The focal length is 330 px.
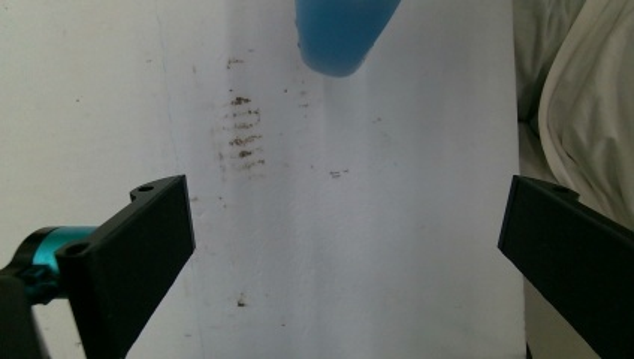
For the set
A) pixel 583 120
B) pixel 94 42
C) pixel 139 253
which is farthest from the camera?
pixel 583 120

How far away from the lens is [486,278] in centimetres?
29.2

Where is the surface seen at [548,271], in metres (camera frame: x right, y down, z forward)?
(0.059, 0.024, 0.083)

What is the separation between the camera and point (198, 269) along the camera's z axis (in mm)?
291

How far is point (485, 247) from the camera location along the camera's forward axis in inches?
11.40

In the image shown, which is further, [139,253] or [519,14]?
[519,14]

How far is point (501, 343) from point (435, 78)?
0.813ft

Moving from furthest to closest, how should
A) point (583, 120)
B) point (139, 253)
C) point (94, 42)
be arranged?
point (583, 120) > point (94, 42) > point (139, 253)

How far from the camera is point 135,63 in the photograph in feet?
0.91

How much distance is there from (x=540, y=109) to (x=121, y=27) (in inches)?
18.08

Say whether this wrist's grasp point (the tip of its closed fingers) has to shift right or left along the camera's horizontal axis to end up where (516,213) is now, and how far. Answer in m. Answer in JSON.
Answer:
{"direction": "right", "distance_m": 0.048}

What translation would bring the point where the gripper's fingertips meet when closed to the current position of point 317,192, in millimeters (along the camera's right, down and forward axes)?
(-9, 9, 174)

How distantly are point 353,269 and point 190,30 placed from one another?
0.25 metres

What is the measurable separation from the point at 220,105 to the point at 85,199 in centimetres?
14.7

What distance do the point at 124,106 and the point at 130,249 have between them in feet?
0.85

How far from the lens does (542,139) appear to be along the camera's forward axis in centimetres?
39.4

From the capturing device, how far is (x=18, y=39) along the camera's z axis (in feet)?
0.91

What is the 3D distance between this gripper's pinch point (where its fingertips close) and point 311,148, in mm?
174

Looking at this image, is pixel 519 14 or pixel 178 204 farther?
pixel 519 14

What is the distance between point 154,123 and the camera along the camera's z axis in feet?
0.92

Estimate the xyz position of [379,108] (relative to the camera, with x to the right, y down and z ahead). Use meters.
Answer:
(0.053, -0.061, 0.280)

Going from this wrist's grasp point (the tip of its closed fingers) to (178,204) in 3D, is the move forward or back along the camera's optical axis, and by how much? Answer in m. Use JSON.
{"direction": "back", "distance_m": 0.021}

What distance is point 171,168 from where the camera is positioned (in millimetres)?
284

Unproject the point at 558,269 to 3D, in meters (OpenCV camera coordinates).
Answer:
(0.060, 0.022, 0.080)

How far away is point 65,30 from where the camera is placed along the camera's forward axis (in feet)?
0.90

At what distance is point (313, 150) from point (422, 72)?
11.5cm
